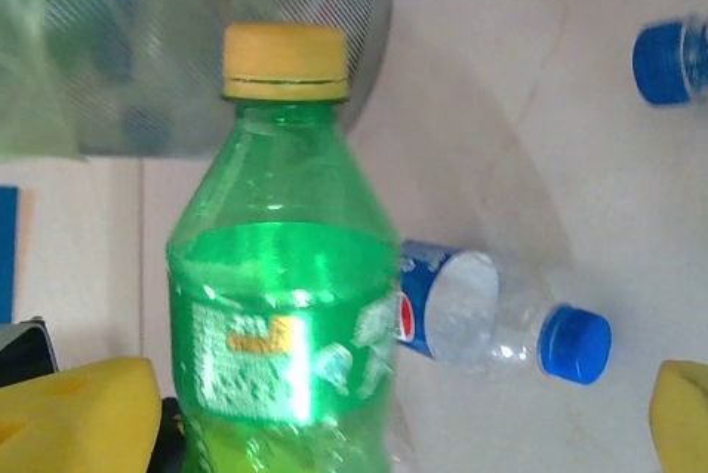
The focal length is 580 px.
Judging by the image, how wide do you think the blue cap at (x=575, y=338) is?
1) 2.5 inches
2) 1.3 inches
2) 1.3 inches
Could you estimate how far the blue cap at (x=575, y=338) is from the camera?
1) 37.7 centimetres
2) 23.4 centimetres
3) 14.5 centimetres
2) 23.4 centimetres
